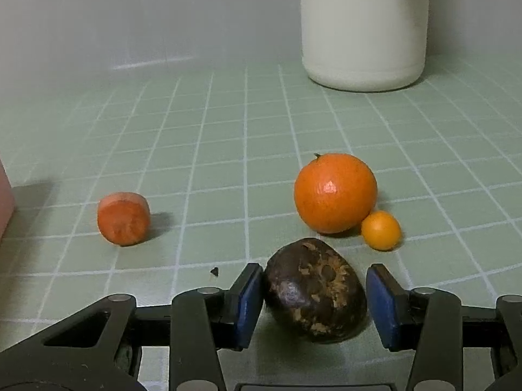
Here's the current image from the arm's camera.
- If a flash went off at the camera, which object would its light reach last, the dark brown spotted fruit @ (x=315, y=294) or the reddish-orange fruit @ (x=122, y=213)?
= the reddish-orange fruit
- From this camera angle, which side of the orange fruit @ (x=336, y=189) should you search to find the reddish-orange fruit @ (x=122, y=213): left or right?
= left
- If columns are counted from the image's left edge, is the orange fruit @ (x=336, y=189)'s column number minus the reddish-orange fruit @ (x=122, y=213)'s negative or positive?
= positive
- If the two objects were slid sideways until they lined up along the camera's line of sight, which would be blocked from view, the dark brown spotted fruit @ (x=315, y=294) or the reddish-orange fruit @ (x=122, y=213)?
= the reddish-orange fruit
